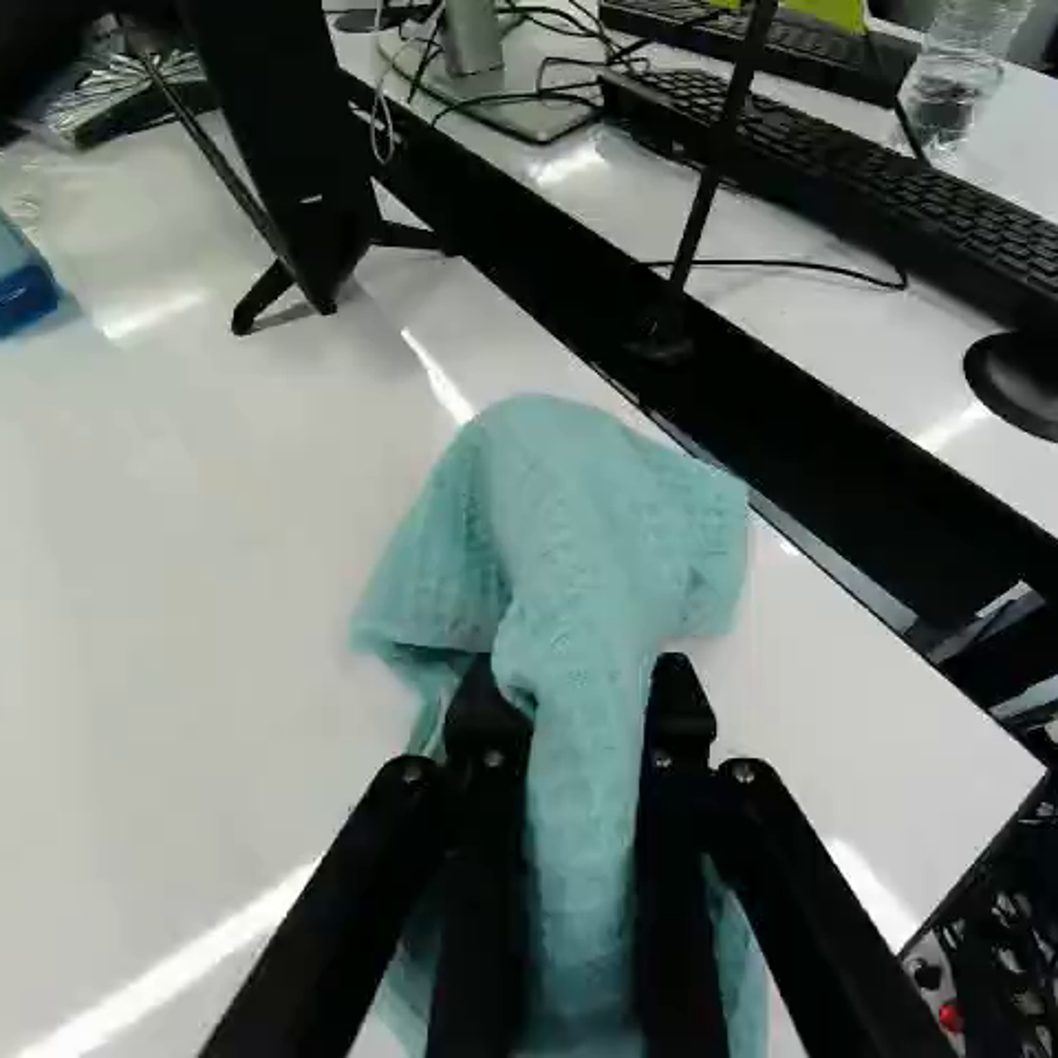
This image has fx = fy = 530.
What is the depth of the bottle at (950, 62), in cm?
39.4
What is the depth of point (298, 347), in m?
0.32
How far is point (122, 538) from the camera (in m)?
0.24
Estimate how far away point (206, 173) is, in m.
0.44
